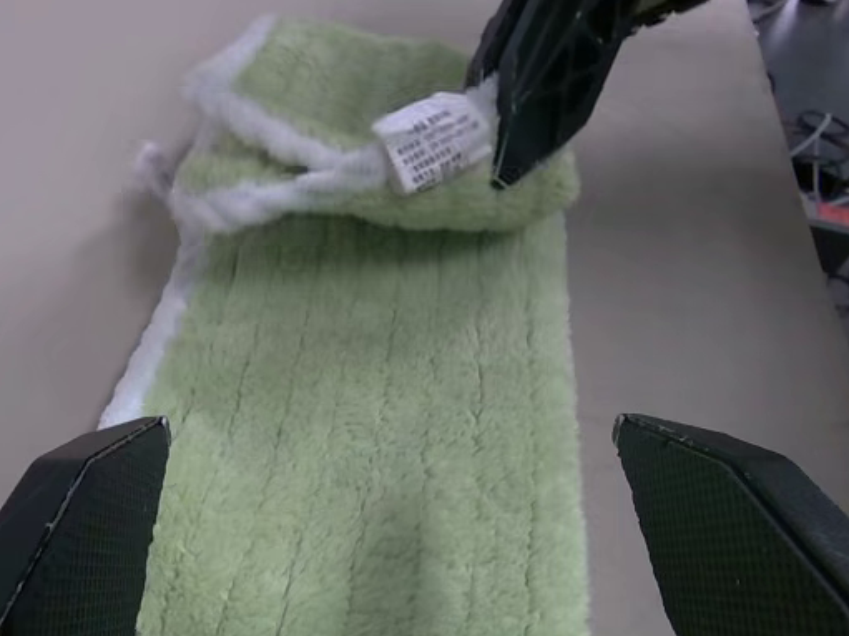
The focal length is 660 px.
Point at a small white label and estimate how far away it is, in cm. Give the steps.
Pixel: (434, 141)
Endpoints: (425, 98), (457, 171)
Apparent size = sqrt((457 - 425)^2 + (171 - 98)^2) = 80 px
Real size: about 2.0 cm
Depth = focal length * real size / apparent size = 660 * 2.0 / 80 = 16.5 cm
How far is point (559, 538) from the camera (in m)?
0.14
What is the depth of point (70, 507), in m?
0.07
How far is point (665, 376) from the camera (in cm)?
16.8
